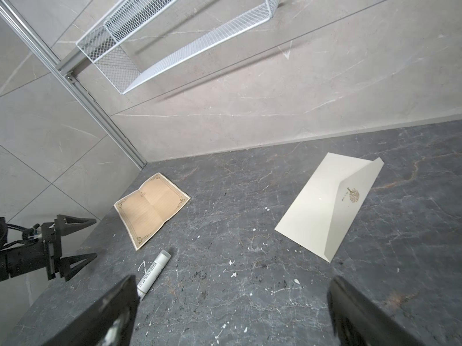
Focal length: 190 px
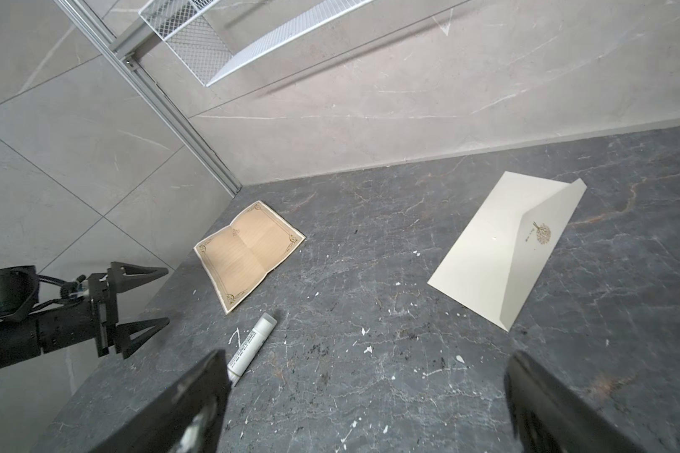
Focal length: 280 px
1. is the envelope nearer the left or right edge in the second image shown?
right
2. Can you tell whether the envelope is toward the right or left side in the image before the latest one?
right
